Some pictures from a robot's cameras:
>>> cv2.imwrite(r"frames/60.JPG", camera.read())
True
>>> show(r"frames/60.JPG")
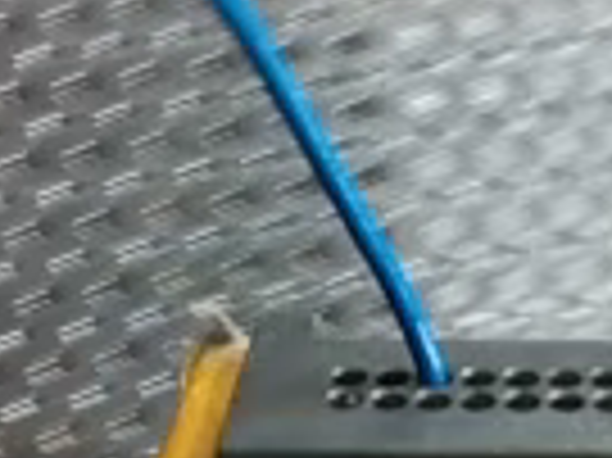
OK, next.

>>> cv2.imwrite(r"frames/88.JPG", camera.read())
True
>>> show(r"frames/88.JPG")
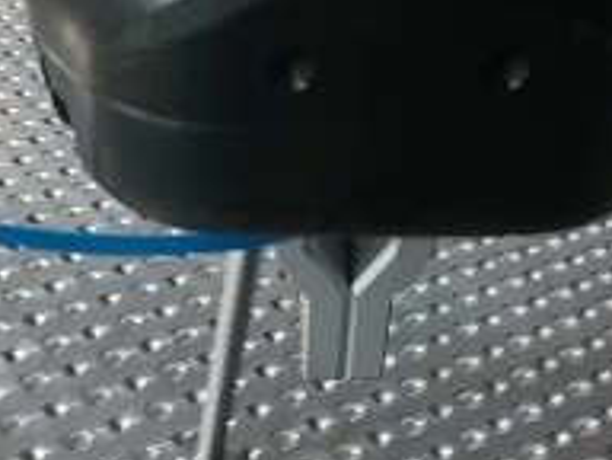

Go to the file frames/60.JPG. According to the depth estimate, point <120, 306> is 41.1cm from the camera.
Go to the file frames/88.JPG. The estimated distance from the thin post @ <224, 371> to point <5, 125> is 22.2cm.
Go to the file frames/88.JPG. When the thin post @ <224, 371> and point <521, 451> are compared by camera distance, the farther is point <521, 451>.
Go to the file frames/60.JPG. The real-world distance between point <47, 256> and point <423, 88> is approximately 12.2cm.
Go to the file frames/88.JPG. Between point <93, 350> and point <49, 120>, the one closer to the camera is point <93, 350>.
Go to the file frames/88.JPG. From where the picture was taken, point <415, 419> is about 31.8cm away.
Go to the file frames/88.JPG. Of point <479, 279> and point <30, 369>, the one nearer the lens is point <30, 369>.
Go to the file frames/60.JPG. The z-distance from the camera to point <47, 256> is 41.2cm.
